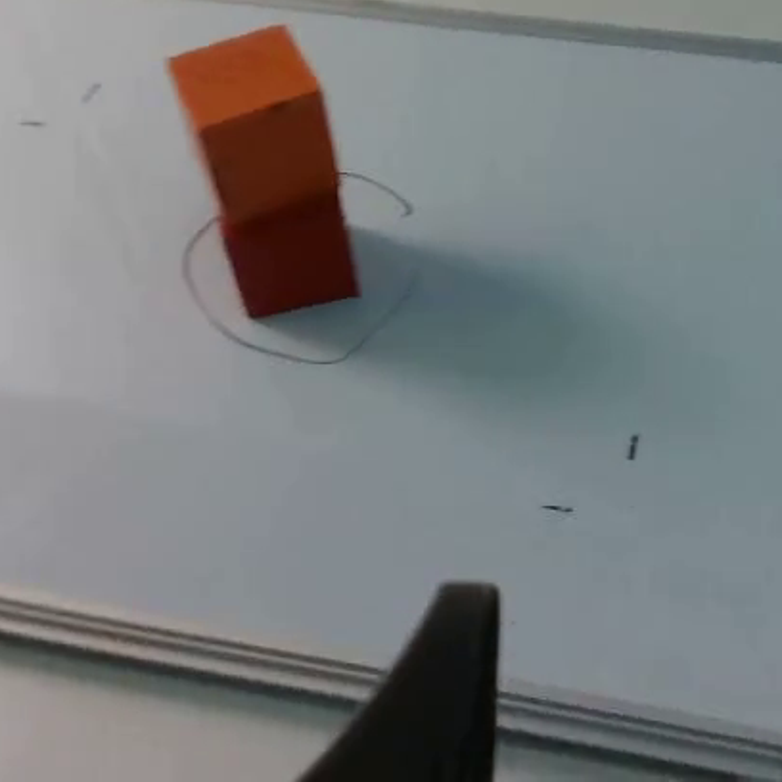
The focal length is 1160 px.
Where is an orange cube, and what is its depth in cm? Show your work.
Position in the image: (253, 121)
Endpoints: (231, 39), (289, 203)
Apparent size = sqrt((289 - 231)**2 + (203 - 39)**2) = 174 px
Real size ~ 6.7 cm
Depth = focal length * real size / apparent size = 1160 * 6.7 / 174 = 44.7 cm
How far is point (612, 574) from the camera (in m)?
0.42
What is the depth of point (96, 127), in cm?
59.6
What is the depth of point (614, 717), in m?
0.39
